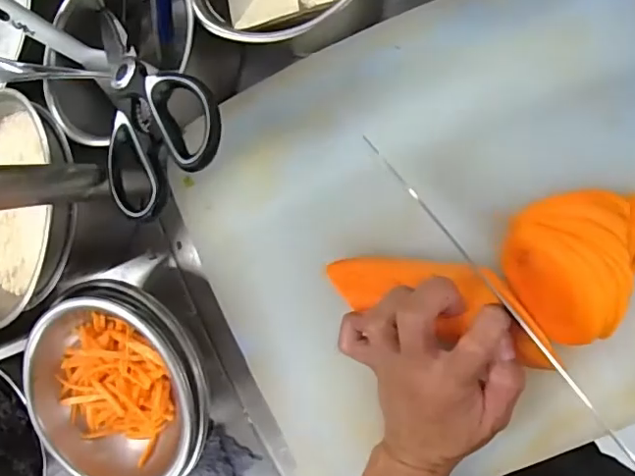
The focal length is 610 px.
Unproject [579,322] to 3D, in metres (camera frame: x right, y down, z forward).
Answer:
(0.167, 0.052, 0.357)

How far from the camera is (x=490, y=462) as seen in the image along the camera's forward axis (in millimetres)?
419

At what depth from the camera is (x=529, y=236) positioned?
0.382m

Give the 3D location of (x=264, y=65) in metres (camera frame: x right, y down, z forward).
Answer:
(-0.051, -0.144, 0.496)

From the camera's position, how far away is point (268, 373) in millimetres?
458

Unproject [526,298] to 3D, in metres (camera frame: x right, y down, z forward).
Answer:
(0.140, 0.039, 0.388)

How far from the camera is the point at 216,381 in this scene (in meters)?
0.510

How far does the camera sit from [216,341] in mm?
508

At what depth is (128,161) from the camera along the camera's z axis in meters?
0.392

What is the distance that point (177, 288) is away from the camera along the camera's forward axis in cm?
51.5

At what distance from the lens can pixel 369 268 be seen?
395mm

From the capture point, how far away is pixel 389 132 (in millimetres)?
418
